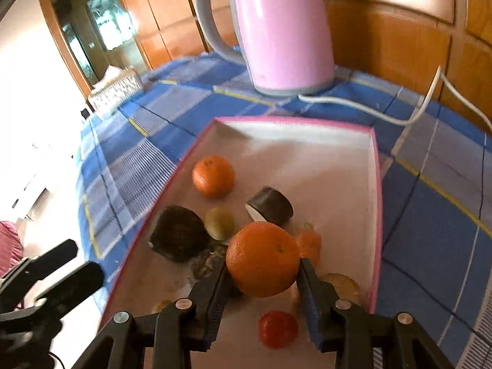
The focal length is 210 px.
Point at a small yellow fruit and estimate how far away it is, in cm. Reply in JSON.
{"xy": [218, 221], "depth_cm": 16.8}
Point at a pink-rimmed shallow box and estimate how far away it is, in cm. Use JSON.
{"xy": [324, 165], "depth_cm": 20.5}
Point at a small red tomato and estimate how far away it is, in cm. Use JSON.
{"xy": [278, 328], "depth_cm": 11.4}
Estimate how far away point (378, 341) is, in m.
0.062
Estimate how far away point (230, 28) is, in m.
0.481
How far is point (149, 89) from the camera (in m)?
0.522
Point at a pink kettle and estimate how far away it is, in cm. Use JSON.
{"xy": [289, 29], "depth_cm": 21.0}
